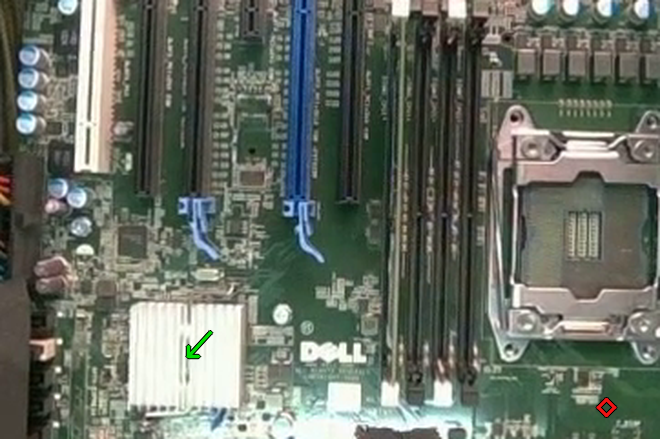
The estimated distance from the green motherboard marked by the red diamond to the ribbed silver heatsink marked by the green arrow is 17.0 centimeters.
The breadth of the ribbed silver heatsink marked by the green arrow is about 4.4 centimeters.
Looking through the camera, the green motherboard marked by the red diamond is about 29.2 centimeters away.
